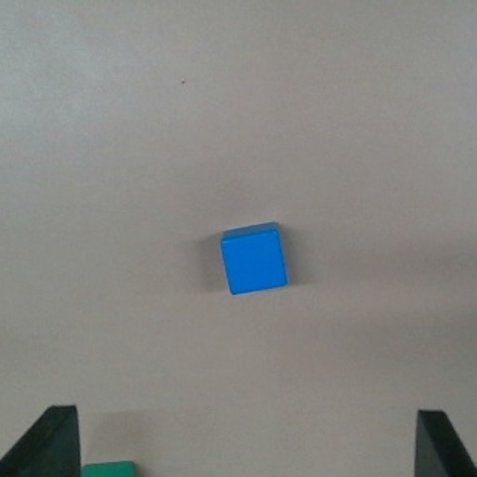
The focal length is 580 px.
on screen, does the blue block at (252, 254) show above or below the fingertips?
Above.

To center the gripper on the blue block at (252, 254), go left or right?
Left.

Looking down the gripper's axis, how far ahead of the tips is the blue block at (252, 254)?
32.9 centimeters.

